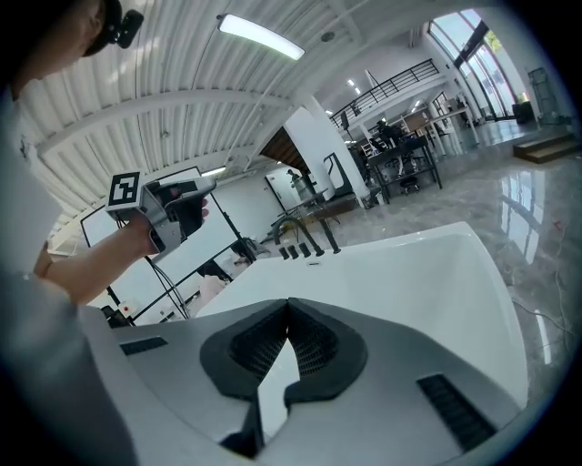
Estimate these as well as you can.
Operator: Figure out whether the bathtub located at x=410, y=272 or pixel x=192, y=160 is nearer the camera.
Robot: the bathtub located at x=410, y=272
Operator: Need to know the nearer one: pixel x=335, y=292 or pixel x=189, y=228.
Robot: Going with pixel x=189, y=228.
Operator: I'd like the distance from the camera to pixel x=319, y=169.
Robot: Close to 3.34 metres.
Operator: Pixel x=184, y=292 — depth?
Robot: 3.06 metres, roughly.
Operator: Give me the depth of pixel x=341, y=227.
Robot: The camera is 2.46 metres from pixel x=341, y=227.
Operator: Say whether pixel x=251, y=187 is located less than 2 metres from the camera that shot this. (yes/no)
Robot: no
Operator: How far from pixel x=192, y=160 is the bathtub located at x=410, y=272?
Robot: Around 3.87 metres.
